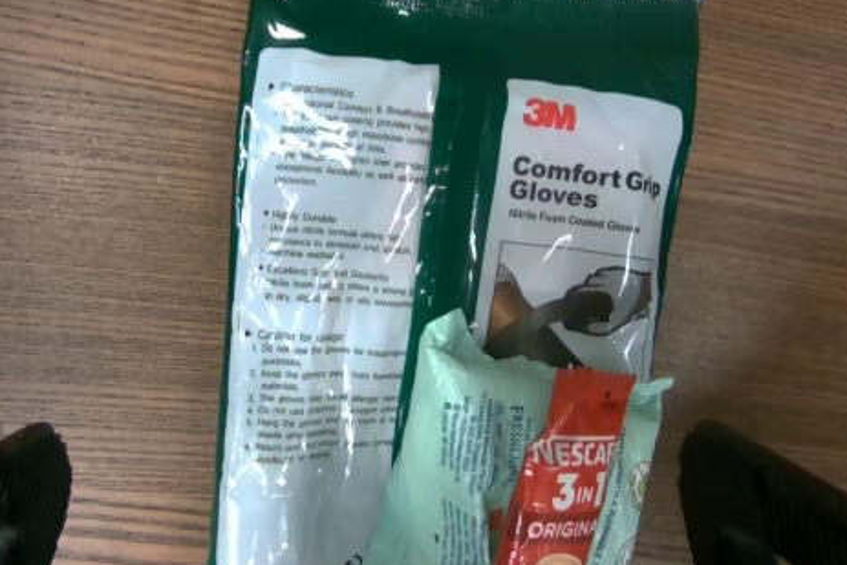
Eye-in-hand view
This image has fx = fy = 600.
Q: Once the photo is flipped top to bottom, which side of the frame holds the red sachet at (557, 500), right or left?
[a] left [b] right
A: [b] right
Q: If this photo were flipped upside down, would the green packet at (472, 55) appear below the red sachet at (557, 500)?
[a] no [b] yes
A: [b] yes
